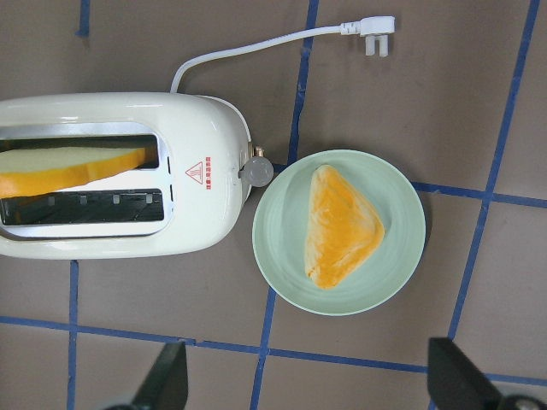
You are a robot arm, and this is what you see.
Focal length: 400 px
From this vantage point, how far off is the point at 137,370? About 51.5 centimeters.
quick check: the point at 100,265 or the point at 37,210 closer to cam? The point at 37,210.
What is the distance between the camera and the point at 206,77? About 43.6 centimeters.
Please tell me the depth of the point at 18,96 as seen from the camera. About 43.9 centimeters.
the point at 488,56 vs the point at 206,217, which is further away The point at 488,56.
